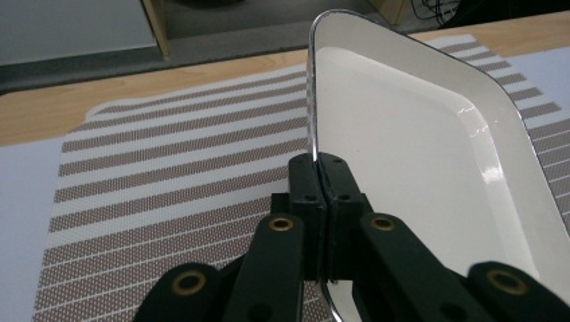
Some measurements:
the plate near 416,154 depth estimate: 171 millimeters
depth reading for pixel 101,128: 248 millimeters
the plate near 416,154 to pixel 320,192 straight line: 110 millimeters
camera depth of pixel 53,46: 1100 millimeters
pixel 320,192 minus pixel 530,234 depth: -78 millimeters
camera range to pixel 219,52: 1324 millimeters
